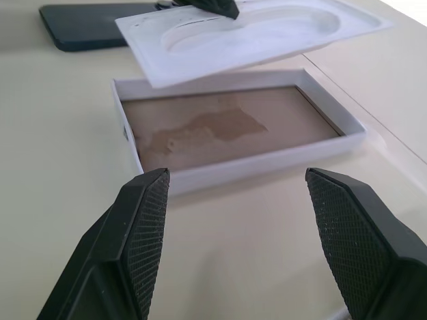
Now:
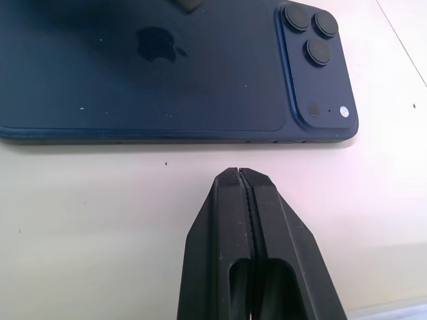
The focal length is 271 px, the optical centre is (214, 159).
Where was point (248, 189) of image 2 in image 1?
on the gripper
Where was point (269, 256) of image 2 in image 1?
on the gripper
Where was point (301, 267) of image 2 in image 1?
on the gripper
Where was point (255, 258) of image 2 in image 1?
on the gripper
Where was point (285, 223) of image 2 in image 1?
on the gripper
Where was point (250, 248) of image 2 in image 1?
on the gripper
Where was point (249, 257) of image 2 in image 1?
on the gripper
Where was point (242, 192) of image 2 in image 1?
on the gripper
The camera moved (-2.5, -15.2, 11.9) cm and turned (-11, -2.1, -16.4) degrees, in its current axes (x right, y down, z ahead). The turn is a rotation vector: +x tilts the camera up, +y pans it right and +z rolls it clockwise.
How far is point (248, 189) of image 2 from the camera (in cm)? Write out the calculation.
Same point in image 1: it moves with the camera, so can't triangulate
Depth: about 7.5 cm
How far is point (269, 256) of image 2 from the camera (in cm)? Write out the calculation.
Same point in image 1: it moves with the camera, so can't triangulate
Depth: about 5.7 cm
